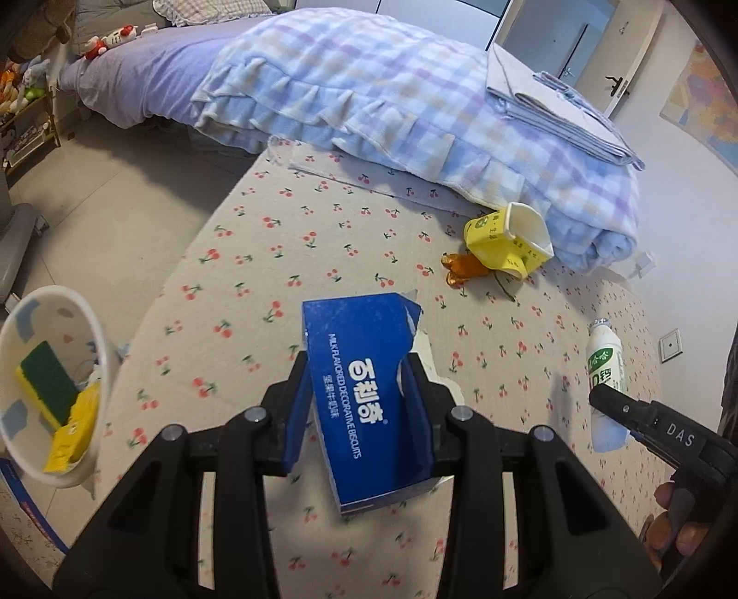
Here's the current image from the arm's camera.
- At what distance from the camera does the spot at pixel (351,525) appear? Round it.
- roughly 0.14 metres
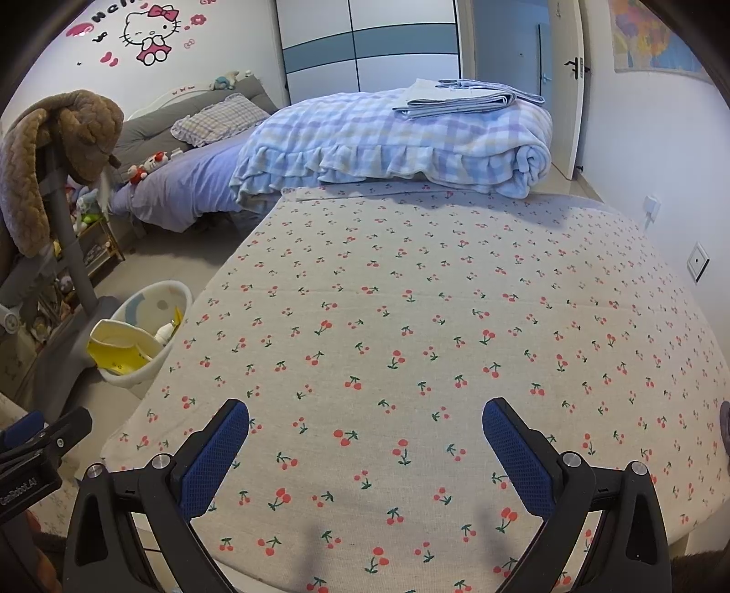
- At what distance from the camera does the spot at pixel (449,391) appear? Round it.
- roughly 0.21 metres
